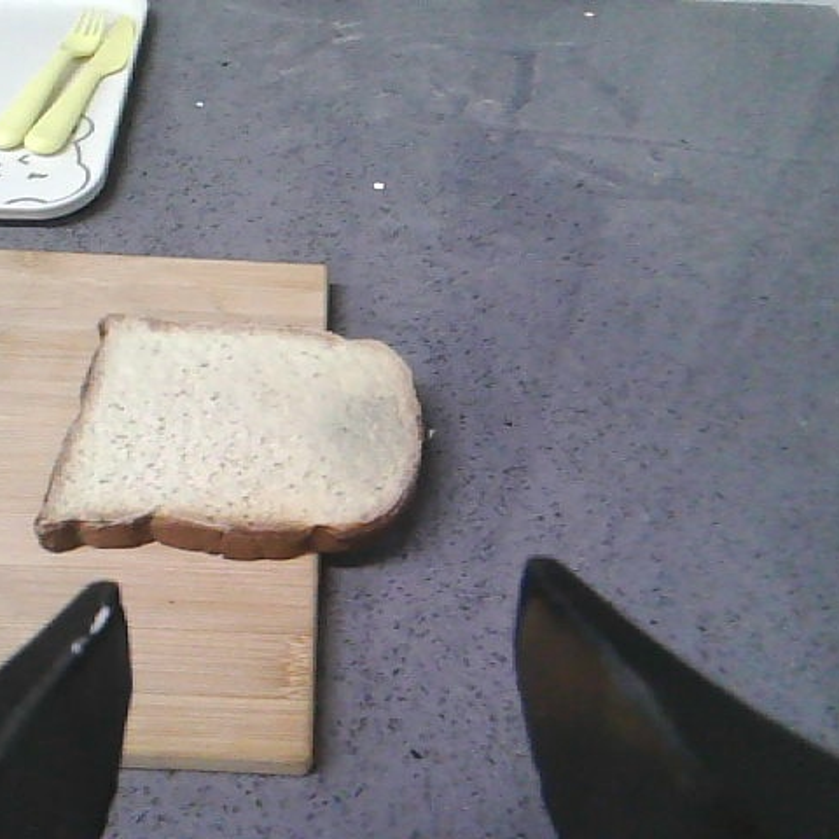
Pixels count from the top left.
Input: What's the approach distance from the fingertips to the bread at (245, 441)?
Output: 208 millimetres.
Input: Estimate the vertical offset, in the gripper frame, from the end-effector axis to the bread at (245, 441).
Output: 61 millimetres down.
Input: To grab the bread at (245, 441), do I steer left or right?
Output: Left.
